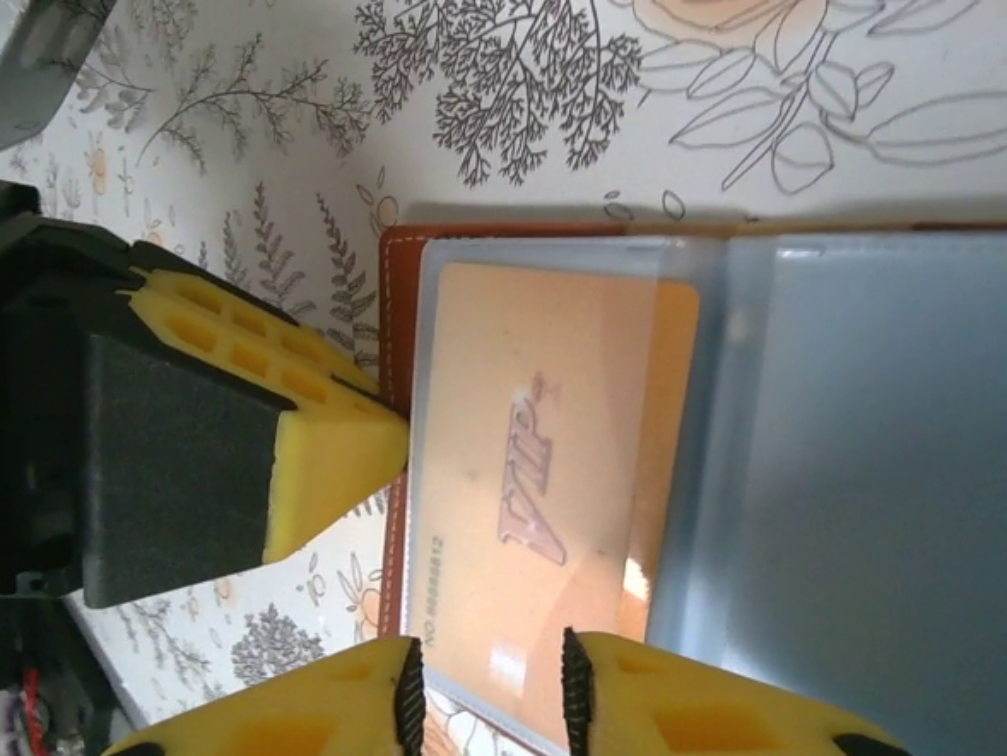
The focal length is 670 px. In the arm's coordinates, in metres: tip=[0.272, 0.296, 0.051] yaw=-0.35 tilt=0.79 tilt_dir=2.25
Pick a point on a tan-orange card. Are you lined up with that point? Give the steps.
Tan-orange card: pixel (551, 397)
Where the gripper would land, going straight down: (600, 607)
Gap right in the picture: about -0.009 m
Gap up in the picture: about 0.036 m
Picture right, in the arm's axes = (cos(yaw), sin(yaw)) = (cos(-0.35), sin(-0.35)) = (0.939, -0.343)
Picture up, in the arm's axes = (-sin(yaw), cos(yaw)) = (0.343, 0.939)
Move = gap right * picture right + gap up * picture up = -0.009 * (0.939, -0.343) + 0.036 * (0.343, 0.939) = (0.004, 0.037) m
Target = tip + move = (0.272, 0.296) + (0.004, 0.037) = (0.276, 0.333) m
Distance to move = sqrt(0.004^2 + 0.037^2) = 0.037 m
Lined up (within 0.02 m)? 0.037 >= 0.02, so no
